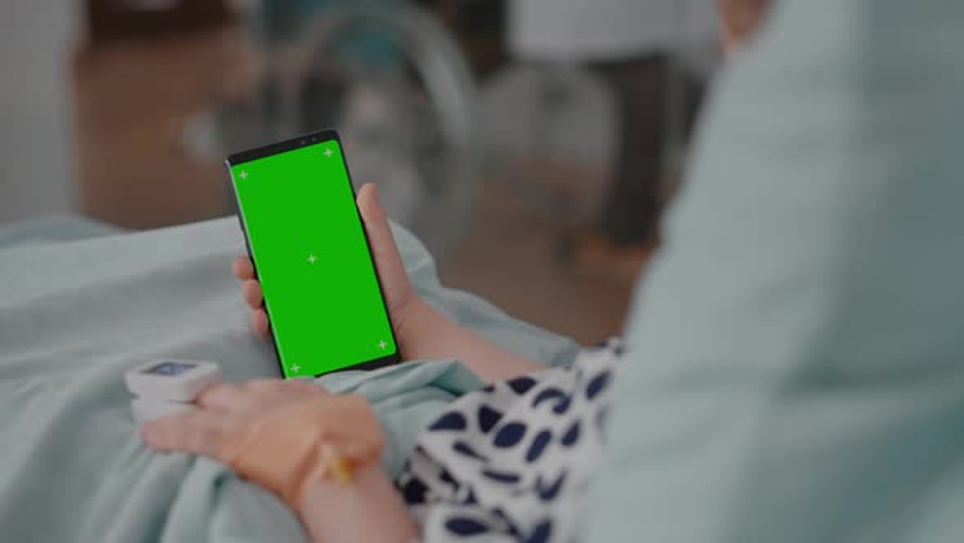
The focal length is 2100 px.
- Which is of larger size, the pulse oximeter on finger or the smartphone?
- the smartphone
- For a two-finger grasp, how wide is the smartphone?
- 8 cm
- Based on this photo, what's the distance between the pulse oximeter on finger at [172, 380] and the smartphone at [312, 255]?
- 18 cm
